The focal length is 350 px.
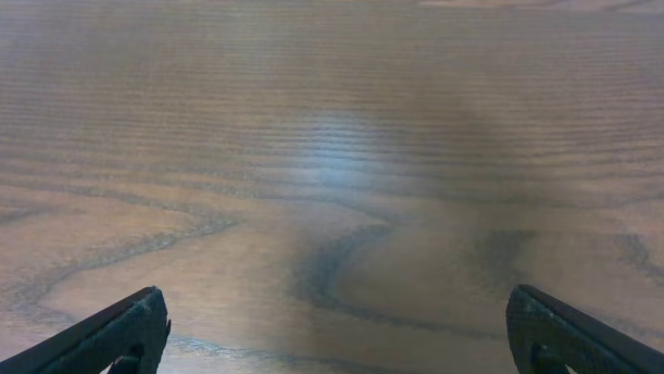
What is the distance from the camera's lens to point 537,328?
80 millimetres

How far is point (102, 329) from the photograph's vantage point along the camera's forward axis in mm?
69

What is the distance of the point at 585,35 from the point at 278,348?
0.295m

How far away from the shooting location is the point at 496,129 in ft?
0.714

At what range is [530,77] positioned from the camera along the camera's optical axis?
0.236 m

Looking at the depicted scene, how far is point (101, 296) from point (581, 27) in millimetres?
355

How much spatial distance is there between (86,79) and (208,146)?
0.102m

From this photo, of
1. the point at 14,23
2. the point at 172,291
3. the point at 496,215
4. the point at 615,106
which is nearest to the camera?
the point at 172,291

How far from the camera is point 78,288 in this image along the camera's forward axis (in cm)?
17.3

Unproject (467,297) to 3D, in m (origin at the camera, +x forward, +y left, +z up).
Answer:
(0.174, -0.067, -0.054)

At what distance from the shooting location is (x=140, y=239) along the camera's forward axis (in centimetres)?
18.4

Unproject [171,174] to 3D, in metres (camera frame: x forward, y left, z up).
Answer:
(0.200, 0.092, 0.007)

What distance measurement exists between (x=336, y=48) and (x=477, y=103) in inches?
4.03

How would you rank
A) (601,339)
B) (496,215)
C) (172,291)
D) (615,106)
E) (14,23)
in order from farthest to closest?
(14,23)
(615,106)
(496,215)
(172,291)
(601,339)

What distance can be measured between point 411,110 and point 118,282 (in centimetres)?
19.0

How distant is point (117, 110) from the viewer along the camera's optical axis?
21.9cm

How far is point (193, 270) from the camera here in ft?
0.582

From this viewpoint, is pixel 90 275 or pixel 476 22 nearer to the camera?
pixel 90 275

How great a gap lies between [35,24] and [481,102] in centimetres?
31.7

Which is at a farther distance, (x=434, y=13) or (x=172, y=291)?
(x=434, y=13)

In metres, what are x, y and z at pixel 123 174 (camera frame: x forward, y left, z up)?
(0.200, 0.119, 0.007)

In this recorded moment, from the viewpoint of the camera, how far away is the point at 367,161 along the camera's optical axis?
20.7cm

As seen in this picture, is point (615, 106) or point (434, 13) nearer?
point (615, 106)
